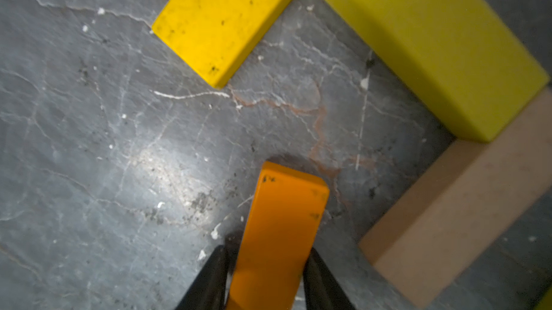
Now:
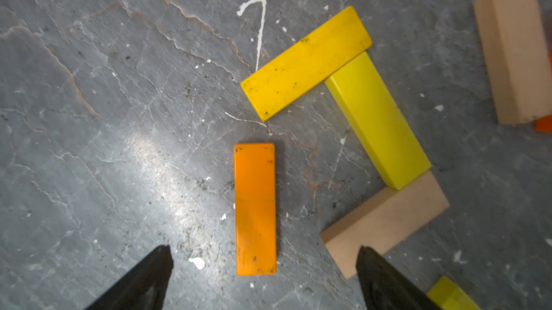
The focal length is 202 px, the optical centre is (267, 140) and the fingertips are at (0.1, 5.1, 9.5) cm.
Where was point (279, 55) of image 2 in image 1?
out of view
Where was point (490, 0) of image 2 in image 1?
out of view
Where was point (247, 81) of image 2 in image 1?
[161, 19]
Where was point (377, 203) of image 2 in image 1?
[453, 174]
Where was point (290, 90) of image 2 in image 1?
[245, 11]
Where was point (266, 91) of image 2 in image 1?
[201, 28]
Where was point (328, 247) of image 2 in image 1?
[379, 267]
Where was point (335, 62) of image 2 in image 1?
out of view
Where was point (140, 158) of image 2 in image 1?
[51, 201]
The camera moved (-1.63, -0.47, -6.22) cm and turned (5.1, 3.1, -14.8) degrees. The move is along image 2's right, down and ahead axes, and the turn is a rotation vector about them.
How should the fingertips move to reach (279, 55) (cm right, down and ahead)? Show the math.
In image 1: out of view, so can't triangulate
Depth ≈ 13.3 cm
Right of the camera ≈ 0.8 cm
Down from the camera ≈ -5.2 cm
From the fingertips = (right, down, depth) − fingertips = (0.8, -5.2, 13.3) − (0.1, 5.1, 9.5) = (0.7, -10.3, 3.8) cm
Is that point where the fingertips would close? no
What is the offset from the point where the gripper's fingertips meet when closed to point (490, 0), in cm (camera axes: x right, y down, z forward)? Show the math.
In image 1: out of view, so can't triangulate
Depth ≈ 13.7 cm
Right of the camera ≈ 15.2 cm
Down from the camera ≈ -8.8 cm
From the fingertips = (right, down, depth) − fingertips = (15.2, -8.8, 13.7) − (0.1, 5.1, 9.5) = (15.1, -13.9, 4.2) cm
Is that point where the fingertips would close? no
